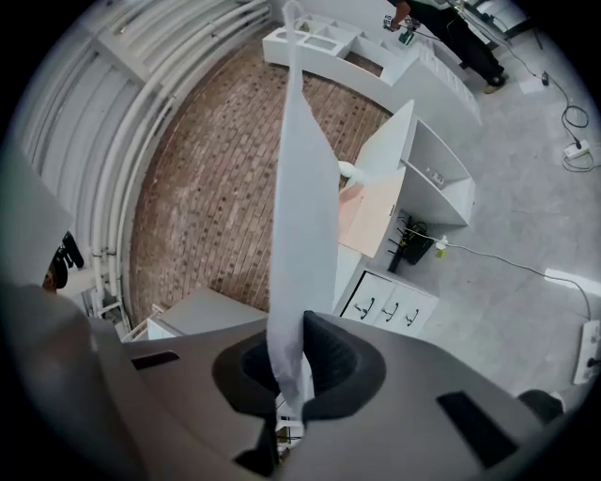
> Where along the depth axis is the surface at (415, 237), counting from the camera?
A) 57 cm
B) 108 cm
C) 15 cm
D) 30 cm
B) 108 cm
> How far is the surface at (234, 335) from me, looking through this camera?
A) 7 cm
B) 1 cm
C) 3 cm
A) 7 cm
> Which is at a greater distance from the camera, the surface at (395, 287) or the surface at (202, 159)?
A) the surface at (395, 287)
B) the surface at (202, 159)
B) the surface at (202, 159)
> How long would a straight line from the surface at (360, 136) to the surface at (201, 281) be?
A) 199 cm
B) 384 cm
A) 199 cm
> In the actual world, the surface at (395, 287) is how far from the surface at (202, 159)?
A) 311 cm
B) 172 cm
B) 172 cm
